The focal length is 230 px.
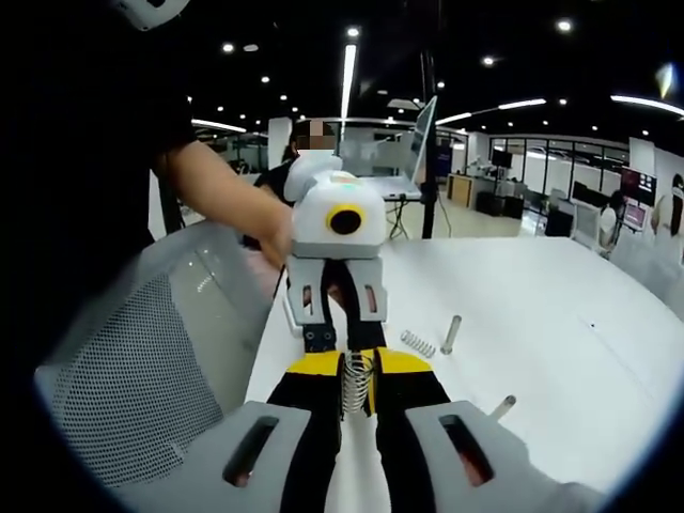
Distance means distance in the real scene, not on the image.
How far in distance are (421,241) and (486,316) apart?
363 millimetres

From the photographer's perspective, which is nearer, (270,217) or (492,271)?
(270,217)

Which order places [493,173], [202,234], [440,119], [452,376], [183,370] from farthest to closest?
[440,119] > [493,173] > [202,234] > [452,376] > [183,370]

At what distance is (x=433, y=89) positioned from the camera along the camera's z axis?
49.3cm

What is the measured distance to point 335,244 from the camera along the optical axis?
17.4 cm

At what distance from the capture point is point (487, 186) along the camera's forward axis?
4.400 m

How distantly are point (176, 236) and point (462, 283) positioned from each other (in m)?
0.493

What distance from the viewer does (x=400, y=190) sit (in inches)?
20.97

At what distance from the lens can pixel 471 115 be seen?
14.512 ft

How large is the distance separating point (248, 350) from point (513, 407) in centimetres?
34.8

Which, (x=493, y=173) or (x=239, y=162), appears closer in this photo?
(x=493, y=173)

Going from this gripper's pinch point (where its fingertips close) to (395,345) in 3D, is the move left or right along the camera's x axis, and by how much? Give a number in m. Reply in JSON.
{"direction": "right", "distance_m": 0.056}

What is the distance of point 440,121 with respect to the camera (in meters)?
4.950

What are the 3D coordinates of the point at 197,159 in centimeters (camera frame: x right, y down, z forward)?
(-22.0, -13.1, 25.0)

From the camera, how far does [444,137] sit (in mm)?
5114

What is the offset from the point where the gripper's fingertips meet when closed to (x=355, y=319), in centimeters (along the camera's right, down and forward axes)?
(-0.1, -1.1, 4.1)

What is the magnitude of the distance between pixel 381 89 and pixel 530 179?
435.5 centimetres

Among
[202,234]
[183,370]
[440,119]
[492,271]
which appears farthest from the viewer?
[440,119]

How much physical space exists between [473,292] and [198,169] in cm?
50.9

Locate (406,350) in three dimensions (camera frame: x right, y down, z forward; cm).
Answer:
(7.3, 12.9, 27.1)

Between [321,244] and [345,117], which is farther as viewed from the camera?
[345,117]

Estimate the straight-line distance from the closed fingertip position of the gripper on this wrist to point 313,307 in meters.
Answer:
0.053

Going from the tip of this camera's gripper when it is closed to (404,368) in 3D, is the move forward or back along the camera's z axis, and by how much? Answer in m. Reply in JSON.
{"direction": "back", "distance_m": 0.039}

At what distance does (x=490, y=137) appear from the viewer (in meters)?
4.945

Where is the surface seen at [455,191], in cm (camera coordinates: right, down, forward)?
(254.0, -144.3, 496.3)

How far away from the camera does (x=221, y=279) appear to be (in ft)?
0.927

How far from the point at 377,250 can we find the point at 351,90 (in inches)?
206.63
